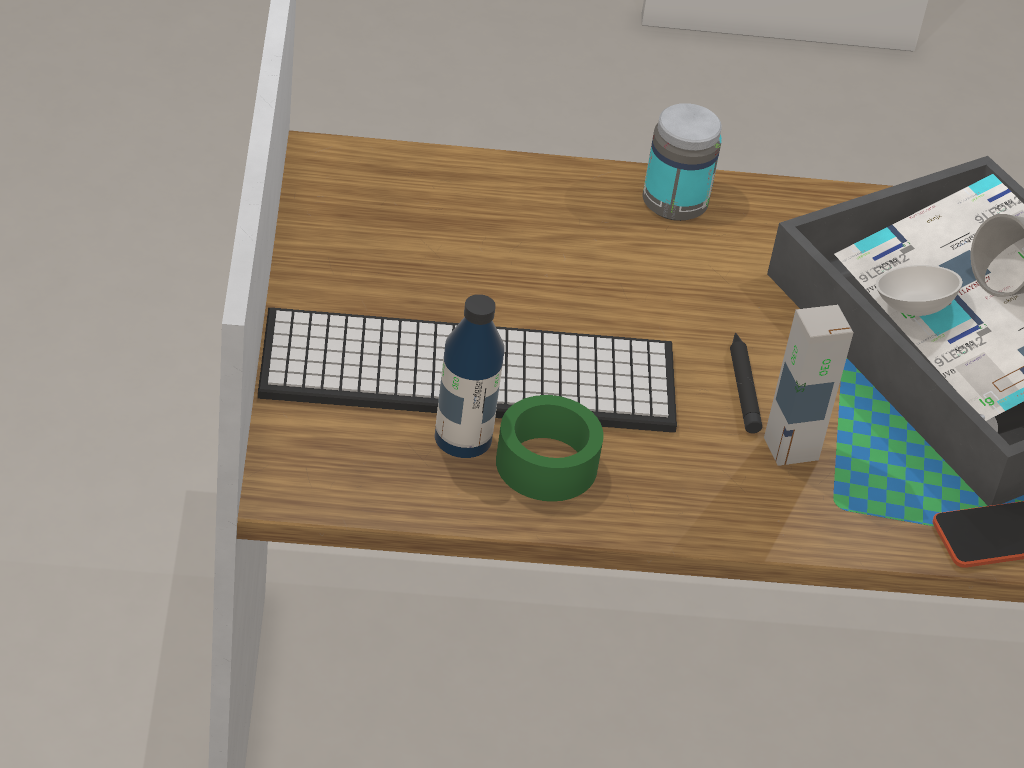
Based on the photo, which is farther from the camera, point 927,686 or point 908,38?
point 908,38

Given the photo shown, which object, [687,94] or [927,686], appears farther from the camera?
[687,94]

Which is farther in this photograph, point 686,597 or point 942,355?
point 686,597

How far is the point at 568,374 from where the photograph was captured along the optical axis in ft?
8.331

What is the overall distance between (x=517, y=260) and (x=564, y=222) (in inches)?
3.57

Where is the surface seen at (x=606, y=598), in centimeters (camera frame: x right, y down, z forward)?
(13.5, 30.7, 346.1)

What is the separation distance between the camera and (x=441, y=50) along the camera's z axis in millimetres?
4384

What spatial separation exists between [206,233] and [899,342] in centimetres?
168.4

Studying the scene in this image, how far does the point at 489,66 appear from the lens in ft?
14.316

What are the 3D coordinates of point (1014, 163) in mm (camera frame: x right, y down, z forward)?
(897, -394, 4317)

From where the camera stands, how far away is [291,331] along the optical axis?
254.7 cm

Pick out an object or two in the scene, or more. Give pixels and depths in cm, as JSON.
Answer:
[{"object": "keyboard", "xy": [414, 367], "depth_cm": 252.7}, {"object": "bowl", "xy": [919, 288], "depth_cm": 263.9}]

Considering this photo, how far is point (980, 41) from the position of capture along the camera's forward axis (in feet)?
15.047

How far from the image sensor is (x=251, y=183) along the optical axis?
7.616 feet

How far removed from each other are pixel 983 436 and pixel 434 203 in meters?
0.687

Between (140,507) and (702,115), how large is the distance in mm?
1178

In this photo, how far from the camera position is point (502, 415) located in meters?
2.499

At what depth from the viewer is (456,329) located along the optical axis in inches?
93.55
